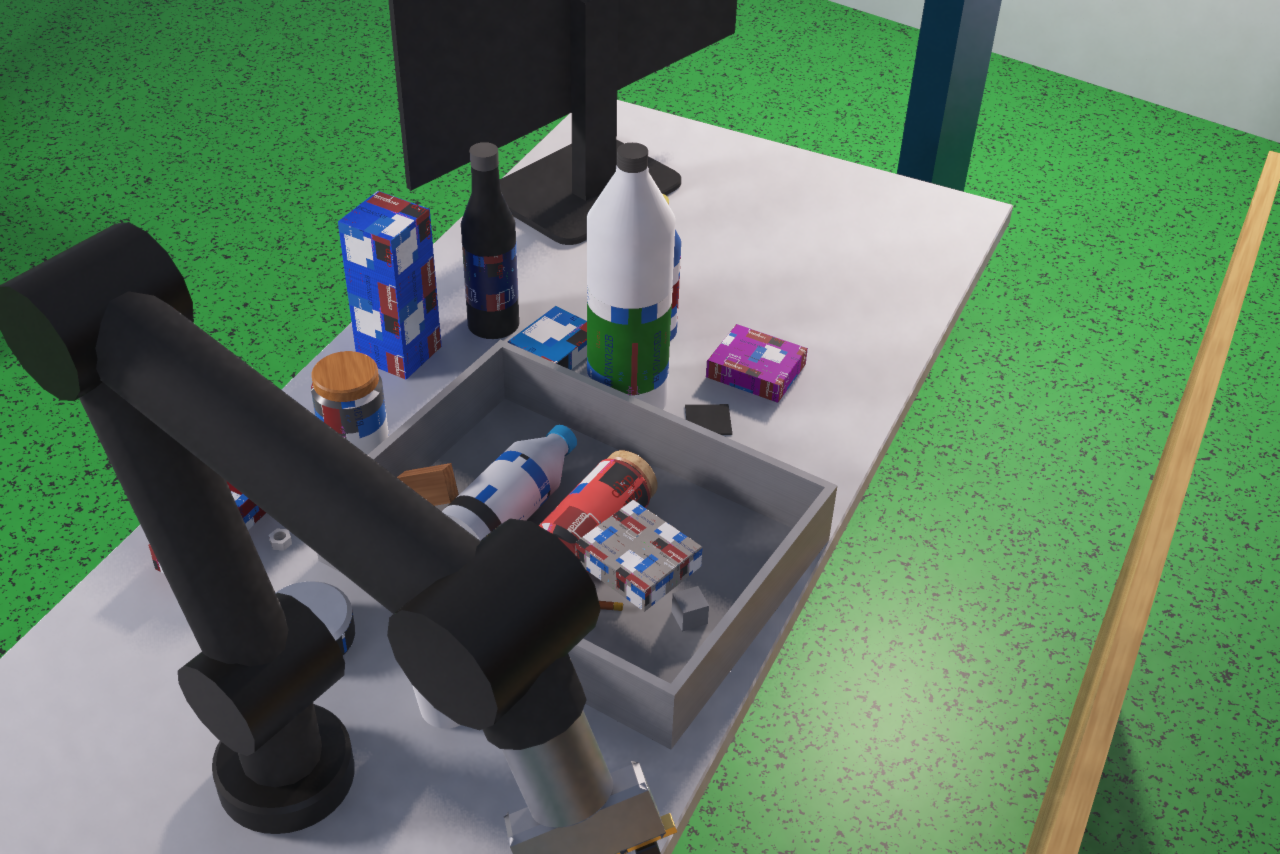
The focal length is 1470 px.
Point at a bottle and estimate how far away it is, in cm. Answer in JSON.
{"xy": [513, 483], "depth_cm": 141.8}
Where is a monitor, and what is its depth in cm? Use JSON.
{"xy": [535, 83], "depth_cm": 174.6}
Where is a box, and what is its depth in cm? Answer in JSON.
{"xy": [555, 338], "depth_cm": 164.5}
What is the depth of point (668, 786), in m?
1.24
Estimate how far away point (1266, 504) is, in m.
2.60
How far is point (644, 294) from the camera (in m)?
1.47
